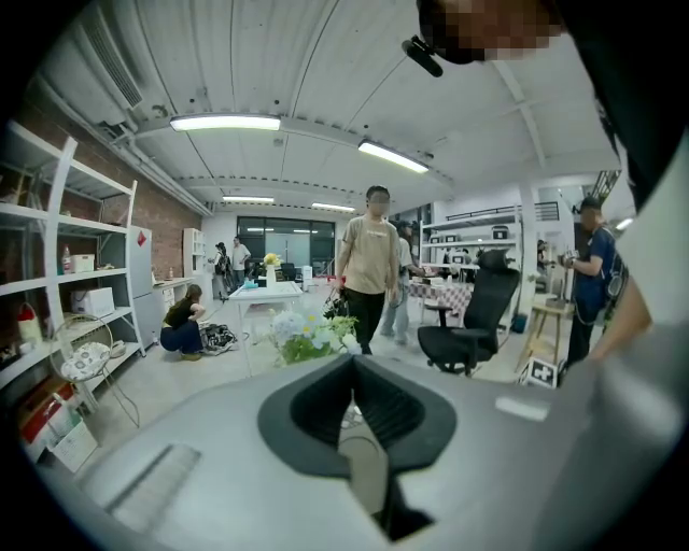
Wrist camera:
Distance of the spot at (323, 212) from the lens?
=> 4.782 m
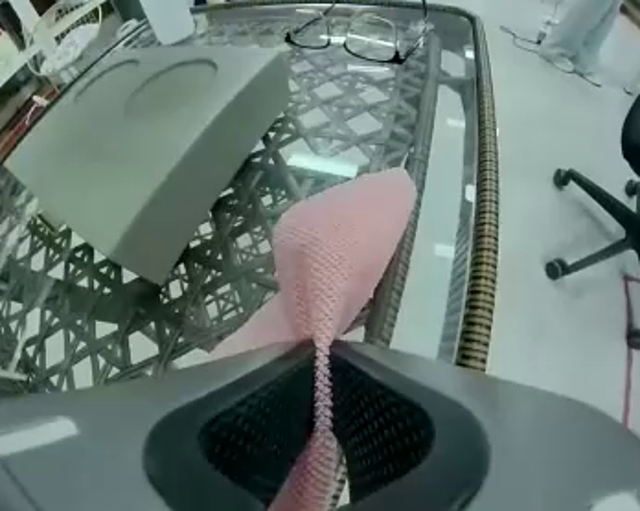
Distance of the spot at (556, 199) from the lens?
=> 0.813 m
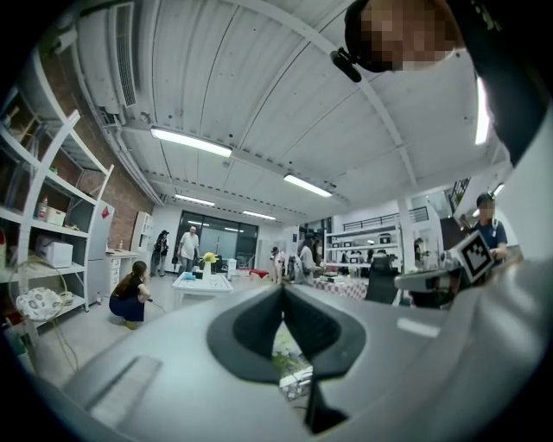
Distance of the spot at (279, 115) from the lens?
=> 1.440 m
